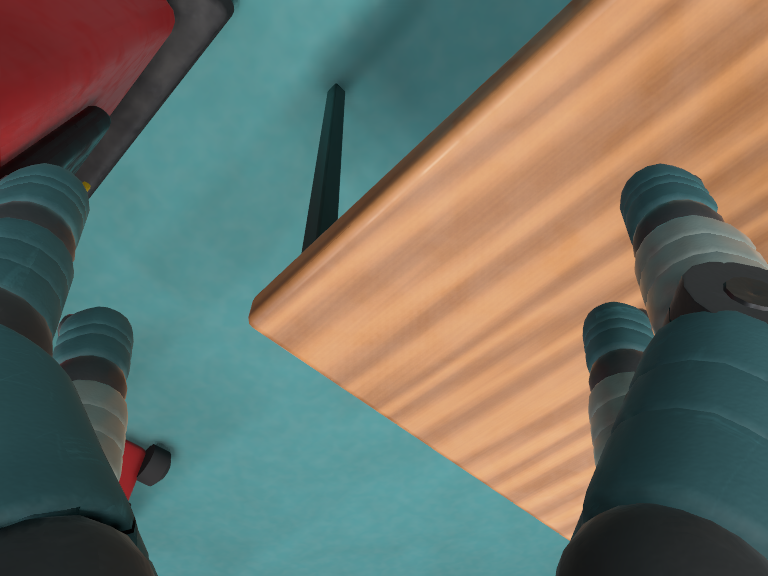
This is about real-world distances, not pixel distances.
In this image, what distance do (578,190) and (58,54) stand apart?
532 millimetres

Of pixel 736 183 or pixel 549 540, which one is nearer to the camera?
pixel 736 183

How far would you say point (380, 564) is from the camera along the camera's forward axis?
229.4cm

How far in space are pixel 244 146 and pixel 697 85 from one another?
3.359 ft

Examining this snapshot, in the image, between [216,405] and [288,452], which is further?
[288,452]

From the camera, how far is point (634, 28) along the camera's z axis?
366mm

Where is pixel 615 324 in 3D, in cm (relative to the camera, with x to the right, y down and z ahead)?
(5.6, 0.9, 12.9)

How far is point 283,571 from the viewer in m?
2.292

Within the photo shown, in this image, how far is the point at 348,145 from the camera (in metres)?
1.243

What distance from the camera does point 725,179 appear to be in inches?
17.07

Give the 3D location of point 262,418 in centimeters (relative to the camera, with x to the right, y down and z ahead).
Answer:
(-39.8, 42.7, 175.0)

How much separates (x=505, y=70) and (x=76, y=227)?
1.195ft

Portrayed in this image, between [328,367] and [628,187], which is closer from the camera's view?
[628,187]

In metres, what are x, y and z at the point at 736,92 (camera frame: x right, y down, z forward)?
(0.260, -0.144, 0.394)

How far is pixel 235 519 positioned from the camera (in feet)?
6.764

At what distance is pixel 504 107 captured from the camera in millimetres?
393

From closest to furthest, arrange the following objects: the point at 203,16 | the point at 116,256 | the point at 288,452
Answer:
the point at 203,16, the point at 116,256, the point at 288,452

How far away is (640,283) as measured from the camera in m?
0.094

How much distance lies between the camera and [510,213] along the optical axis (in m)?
0.443

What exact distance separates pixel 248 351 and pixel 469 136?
51.39 inches

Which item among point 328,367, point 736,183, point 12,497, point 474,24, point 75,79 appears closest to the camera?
point 12,497

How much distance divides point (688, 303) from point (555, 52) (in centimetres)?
35.3

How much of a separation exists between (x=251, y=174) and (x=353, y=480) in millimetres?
1208
